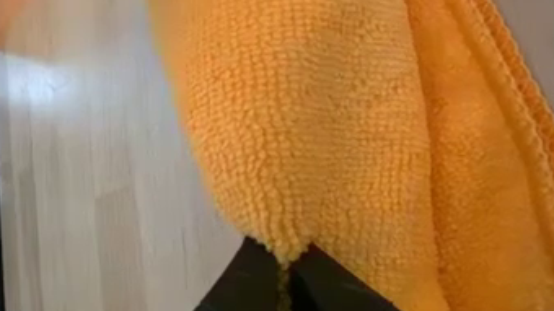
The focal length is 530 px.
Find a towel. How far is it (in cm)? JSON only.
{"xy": [383, 152], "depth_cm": 10.8}
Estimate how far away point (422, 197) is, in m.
0.110
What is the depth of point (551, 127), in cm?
10.4
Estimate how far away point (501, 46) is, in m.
0.112
